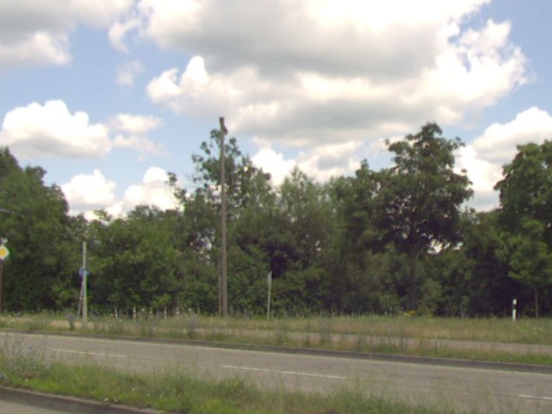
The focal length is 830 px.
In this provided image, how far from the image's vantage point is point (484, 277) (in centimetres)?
6745

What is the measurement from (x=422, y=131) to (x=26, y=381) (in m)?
33.4

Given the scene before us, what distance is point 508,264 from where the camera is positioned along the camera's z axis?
59.8 meters

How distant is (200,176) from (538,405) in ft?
168

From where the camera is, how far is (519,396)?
1088cm

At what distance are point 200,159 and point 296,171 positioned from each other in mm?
14665

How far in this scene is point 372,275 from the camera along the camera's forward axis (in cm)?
4846

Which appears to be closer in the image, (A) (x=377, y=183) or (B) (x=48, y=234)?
(A) (x=377, y=183)

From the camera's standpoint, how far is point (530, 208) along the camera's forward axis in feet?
210

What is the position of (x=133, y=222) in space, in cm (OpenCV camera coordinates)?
(-794, 87, 4715)

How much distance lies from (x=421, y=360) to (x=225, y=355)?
4.41 m

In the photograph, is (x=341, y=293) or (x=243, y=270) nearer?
(x=243, y=270)

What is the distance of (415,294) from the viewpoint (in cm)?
5241

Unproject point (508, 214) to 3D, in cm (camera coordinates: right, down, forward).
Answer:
(1754, 54, 6189)

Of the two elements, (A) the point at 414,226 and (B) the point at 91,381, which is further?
(A) the point at 414,226

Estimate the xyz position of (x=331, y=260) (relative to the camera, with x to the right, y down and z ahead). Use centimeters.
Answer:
(329, 309, 4866)

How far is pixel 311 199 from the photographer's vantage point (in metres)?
49.6

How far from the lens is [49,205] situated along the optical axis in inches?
1894

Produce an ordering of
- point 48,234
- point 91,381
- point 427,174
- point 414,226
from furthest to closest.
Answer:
1. point 48,234
2. point 414,226
3. point 427,174
4. point 91,381

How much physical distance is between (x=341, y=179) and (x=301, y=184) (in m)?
6.57

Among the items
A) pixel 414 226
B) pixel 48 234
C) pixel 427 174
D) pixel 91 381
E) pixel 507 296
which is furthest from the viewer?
pixel 507 296

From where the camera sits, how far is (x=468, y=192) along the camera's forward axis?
134 ft

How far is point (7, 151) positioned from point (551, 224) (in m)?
37.0
